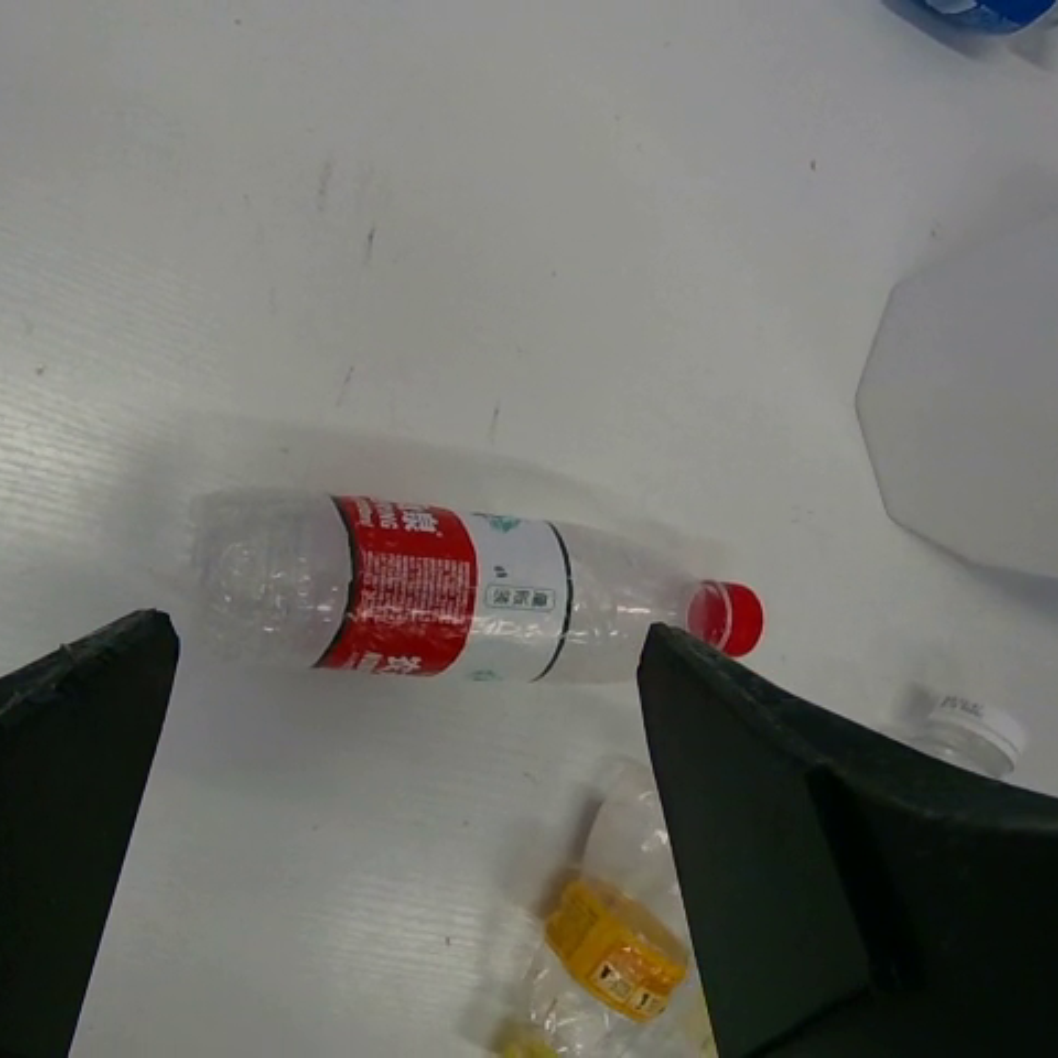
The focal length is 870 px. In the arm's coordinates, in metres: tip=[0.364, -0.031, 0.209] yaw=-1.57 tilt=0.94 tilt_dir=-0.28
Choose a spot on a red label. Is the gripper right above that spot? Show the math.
Red label: at (406, 627)
Where the gripper would land: (273, 590)
Offset right in the image ≈ 0.044 m
Offset up in the image ≈ -0.013 m
Image right, in the arm's axes = (cos(yaw), sin(yaw)) = (cos(-1.57), sin(-1.57)) = (0.001, -1.000)
Image up, in the arm's axes = (-sin(yaw), cos(yaw)) = (1.000, 0.001)
Move = offset right × image right + offset up × image up = 0.044 × (0.001, -1.000) + (-0.013) × (1.000, 0.001) = (-0.013, -0.044) m
Goal = tip + move = (0.364, -0.031) + (-0.013, -0.044) = (0.351, -0.075) m
Distance to move = √((-0.013)² + (-0.044)²) = 0.046 m
Lined up (within 0.02 m)? 0.046 ≥ 0.02, so no
